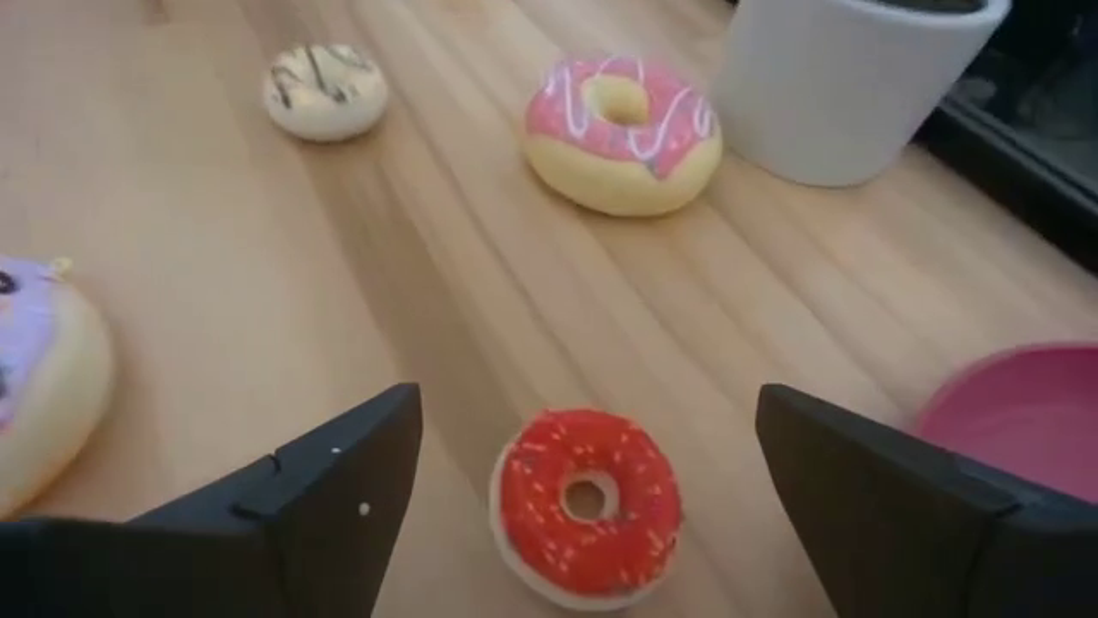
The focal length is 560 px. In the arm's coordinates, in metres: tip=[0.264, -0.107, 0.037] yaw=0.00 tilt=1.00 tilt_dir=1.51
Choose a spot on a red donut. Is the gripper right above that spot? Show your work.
Red donut: at (585, 503)
Where the gripper would land: (571, 481)
Error right in the picture ≈ 0.005 m
Error up in the picture ≈ -0.003 m
Picture right, in the arm's axes = (cos(yaw), sin(yaw)) = (cos(0.00), sin(0.00)) = (1.000, 0.000)
Picture up, in the arm's axes = (-sin(yaw), cos(yaw)) = (0.000, 1.000)
Move = error right · picture right + error up · picture up = 0.005 · (1.000, 0.000) + (-0.003) · (0.000, 1.000) = (0.005, -0.003) m
Goal = tip + move = (0.264, -0.107) + (0.005, -0.003) = (0.269, -0.110) m
Length of the move = √(0.005² + (-0.003)²) = 0.006 m
Lined up (within 0.02 m)? 0.006 < 0.02, so yes
